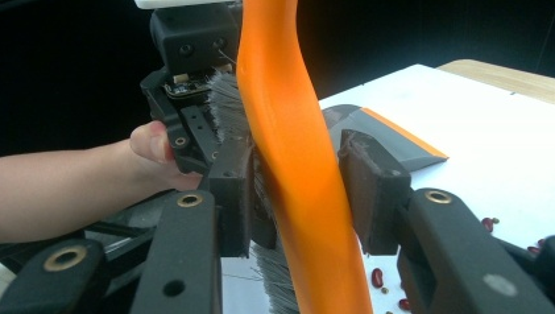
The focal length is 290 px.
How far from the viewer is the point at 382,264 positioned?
249 mm

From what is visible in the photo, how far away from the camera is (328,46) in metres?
1.146

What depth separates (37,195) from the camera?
0.287 meters

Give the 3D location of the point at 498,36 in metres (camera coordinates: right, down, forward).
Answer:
(0.885, -0.482, 1.140)

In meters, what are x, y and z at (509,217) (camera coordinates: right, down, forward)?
(0.207, 0.054, 0.255)

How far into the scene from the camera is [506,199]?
0.270 m

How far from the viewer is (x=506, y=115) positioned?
14.64 inches

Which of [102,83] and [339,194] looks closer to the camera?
[339,194]

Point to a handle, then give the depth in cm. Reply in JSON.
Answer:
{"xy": [294, 162], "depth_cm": 8.6}

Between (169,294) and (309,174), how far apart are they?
0.168ft

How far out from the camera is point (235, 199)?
0.074 meters

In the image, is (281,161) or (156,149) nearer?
(281,161)

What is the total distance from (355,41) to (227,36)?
1.138 m

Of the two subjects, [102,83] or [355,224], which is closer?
[355,224]

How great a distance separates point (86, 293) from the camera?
0.049 meters

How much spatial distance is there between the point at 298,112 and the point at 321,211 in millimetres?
30

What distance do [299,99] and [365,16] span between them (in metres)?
1.233

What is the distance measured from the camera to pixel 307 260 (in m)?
0.086
